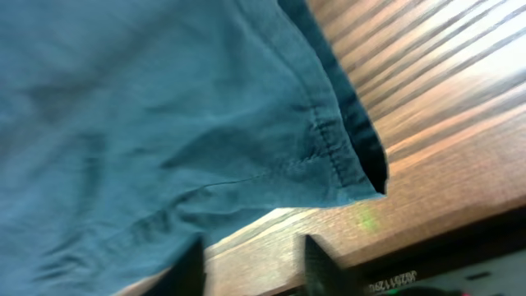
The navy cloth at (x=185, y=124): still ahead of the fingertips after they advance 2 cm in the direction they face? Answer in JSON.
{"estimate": true}
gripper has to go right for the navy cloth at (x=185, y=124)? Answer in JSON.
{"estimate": false}
